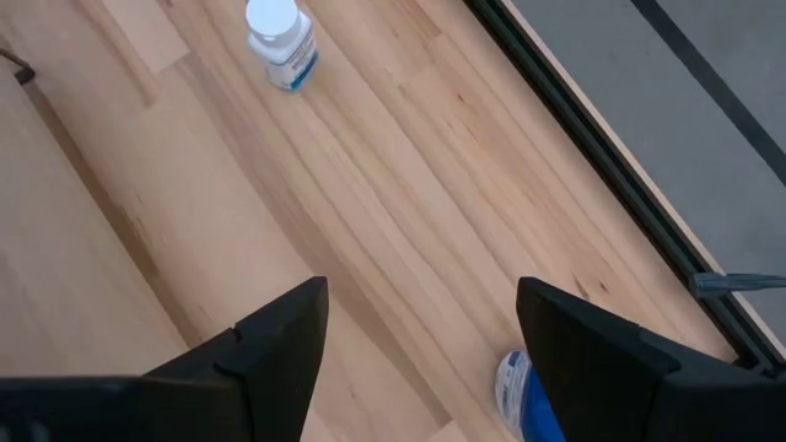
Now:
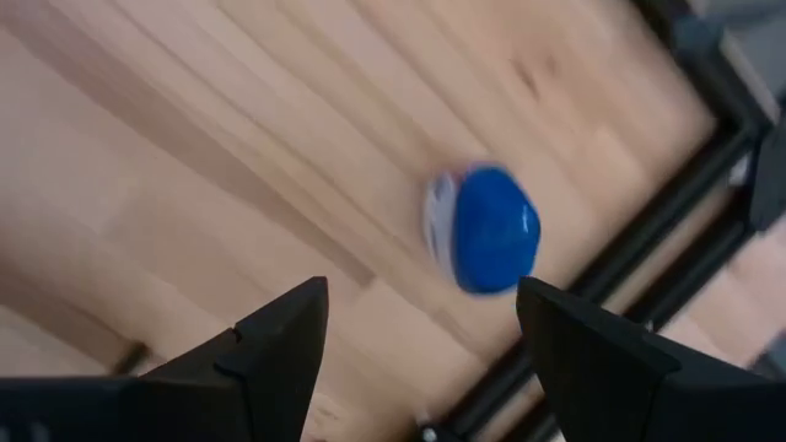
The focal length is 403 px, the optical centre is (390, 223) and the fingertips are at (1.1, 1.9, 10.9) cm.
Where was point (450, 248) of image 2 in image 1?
[521, 408]
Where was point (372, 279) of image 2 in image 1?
[449, 422]
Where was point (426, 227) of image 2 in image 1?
[498, 391]
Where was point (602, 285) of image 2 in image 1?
out of view
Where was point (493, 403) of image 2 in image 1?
out of view
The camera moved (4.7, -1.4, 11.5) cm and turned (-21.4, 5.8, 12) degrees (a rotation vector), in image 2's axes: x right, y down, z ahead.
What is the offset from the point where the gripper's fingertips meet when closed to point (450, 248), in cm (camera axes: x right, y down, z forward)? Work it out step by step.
Same point in image 1: (521, 408)
Lens distortion: small, but the shift is too small to rely on once the turn is undone
Depth by eye: about 21.1 cm
Right of the camera = (x - centre x) * depth / focal length = (450 - 390) * 21.1 / 403 = 3.1 cm
Down from the camera = (y - centre y) * depth / focal length = (248 - 223) * 21.1 / 403 = 1.3 cm
Offset = (right, down, depth) - fingertips = (3.1, 1.3, 21.1) - (1.1, 1.9, 10.9) = (2.0, -0.6, 10.2) cm
Is that point where the fingertips would close? no
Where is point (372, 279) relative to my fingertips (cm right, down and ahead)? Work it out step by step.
Same point in image 1: (449, 422)
Lens distortion: small
With the camera's turn undone = (449, 422) rotated by (21.4, -5.8, -12) degrees = (425, 247)
Shift in x = 425 - 372 = 53 px
Pixels from centre = 425 - 390 = 35 px
Depth = (focal length * move right - pixels from centre * move ahead) / shift = (403 * 4.7 - 35 * 11.5) / 53 = (1894.1 - 402.5) / 53 = 1491.6 / 53 = 28.1 cm
Right of the camera = (x - centre x) * depth / focal length = (372 - 390) * 28.1 / 403 = -1.3 cm
Down from the camera = (y - centre y) * depth / focal length = (279 - 223) * 28.1 / 403 = 3.9 cm
Offset = (right, down, depth) - fingertips = (-1.3, 3.9, 28.1) - (1.1, 1.9, 10.9) = (-2.4, 2.0, 17.2) cm
Is that point where the fingertips would close? no
